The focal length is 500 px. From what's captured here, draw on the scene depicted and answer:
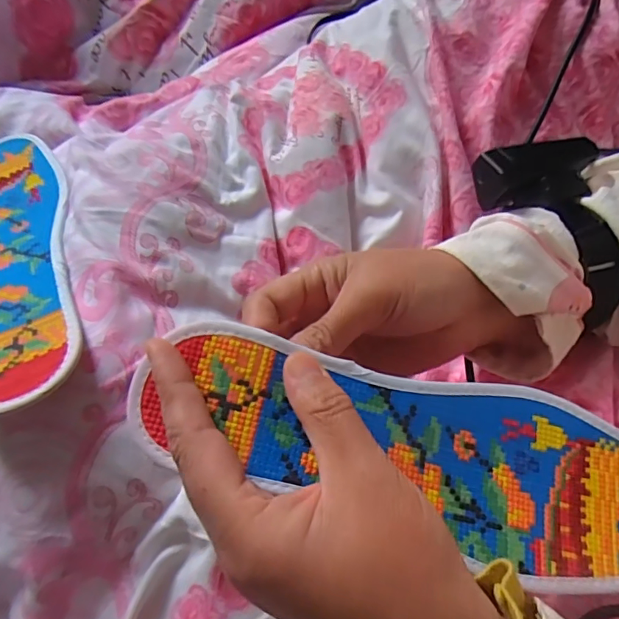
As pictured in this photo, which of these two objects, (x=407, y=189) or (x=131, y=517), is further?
(x=407, y=189)

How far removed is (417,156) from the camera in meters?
0.36

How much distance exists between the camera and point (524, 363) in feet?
0.96

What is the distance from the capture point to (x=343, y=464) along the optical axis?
17.0cm

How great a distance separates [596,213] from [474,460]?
16.2cm

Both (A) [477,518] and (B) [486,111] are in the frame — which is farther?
(B) [486,111]

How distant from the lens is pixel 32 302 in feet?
0.93

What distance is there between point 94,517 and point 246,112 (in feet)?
0.99

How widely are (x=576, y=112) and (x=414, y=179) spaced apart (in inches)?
5.46

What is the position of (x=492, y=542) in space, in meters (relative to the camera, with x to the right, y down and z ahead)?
(0.074, 0.095, 0.199)

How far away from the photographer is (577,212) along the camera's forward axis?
0.28m

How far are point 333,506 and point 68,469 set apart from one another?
15.2cm

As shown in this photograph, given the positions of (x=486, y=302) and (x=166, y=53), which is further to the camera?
(x=166, y=53)

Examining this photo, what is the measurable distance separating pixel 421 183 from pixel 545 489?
9.01 inches

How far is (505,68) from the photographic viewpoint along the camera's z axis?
14.12 inches

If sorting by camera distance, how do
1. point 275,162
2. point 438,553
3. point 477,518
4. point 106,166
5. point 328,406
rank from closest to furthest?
point 438,553 → point 328,406 → point 477,518 → point 106,166 → point 275,162

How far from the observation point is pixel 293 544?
15.6 cm

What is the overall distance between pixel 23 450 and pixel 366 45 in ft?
1.22

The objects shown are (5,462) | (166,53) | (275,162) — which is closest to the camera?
(5,462)

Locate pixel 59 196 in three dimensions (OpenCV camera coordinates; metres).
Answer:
(-0.168, -0.076, 0.340)

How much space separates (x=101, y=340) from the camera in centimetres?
26.8

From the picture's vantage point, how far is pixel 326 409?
0.18 m

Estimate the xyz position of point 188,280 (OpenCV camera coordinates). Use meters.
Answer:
(-0.075, -0.018, 0.311)
